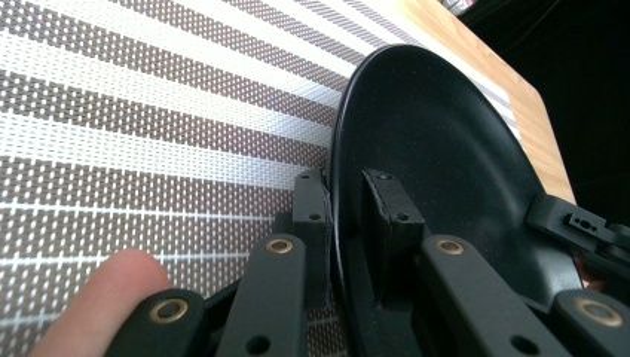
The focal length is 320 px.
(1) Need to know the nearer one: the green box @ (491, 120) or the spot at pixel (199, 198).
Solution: I can't see the green box here.
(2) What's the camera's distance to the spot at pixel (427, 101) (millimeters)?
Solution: About 191 millimeters.
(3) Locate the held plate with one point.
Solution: (446, 164)
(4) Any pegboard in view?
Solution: no
